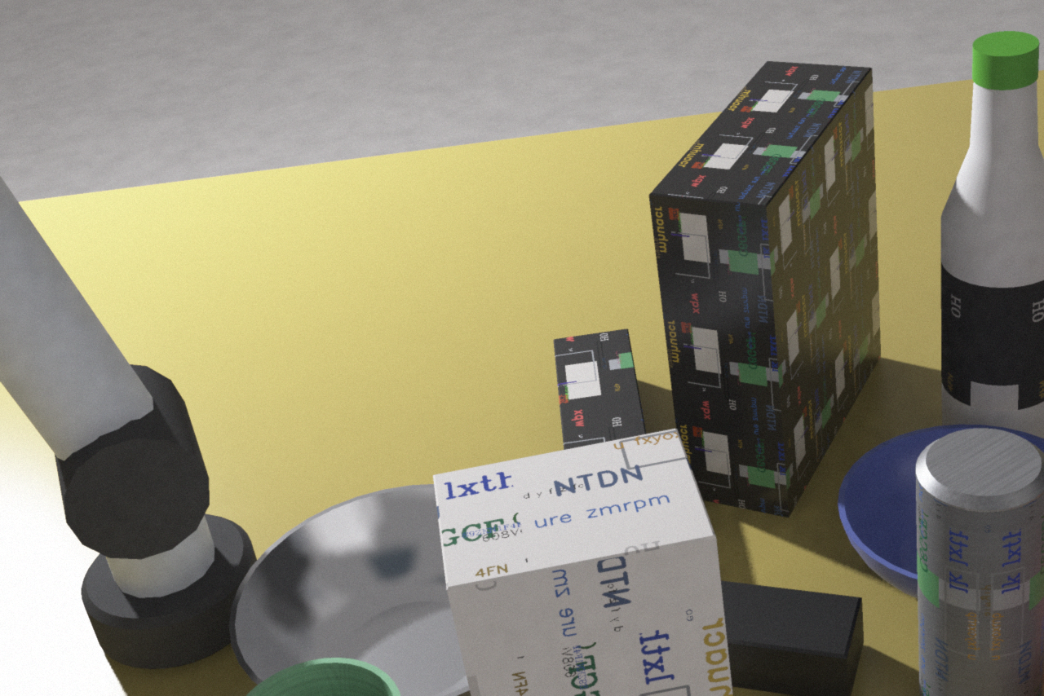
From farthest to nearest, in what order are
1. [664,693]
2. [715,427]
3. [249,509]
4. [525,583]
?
[249,509], [715,427], [664,693], [525,583]

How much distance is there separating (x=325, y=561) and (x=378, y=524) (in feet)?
0.112

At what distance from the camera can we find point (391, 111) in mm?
3302

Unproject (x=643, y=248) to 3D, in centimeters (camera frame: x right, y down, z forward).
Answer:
(8.4, -6.9, 109.4)

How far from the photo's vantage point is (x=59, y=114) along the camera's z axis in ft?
11.703

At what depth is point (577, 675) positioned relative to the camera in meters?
0.597

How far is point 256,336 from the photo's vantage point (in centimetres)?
107.2

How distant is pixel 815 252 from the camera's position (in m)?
0.802

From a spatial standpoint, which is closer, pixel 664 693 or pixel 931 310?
pixel 664 693

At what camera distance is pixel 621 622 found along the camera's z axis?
0.585m

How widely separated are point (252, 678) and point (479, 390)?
29.8 centimetres

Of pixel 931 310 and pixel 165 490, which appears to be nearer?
pixel 165 490

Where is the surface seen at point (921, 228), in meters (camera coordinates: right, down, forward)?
(0.270, -0.081, 1.061)

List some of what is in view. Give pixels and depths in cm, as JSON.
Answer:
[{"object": "can", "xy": [980, 565], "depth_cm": 63.1}, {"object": "bottle", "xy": [997, 248], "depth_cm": 76.4}]

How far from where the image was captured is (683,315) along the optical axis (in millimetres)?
788

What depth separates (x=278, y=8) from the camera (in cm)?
395.6

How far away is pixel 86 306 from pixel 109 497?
0.092 meters

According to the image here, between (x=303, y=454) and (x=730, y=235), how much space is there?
12.84 inches
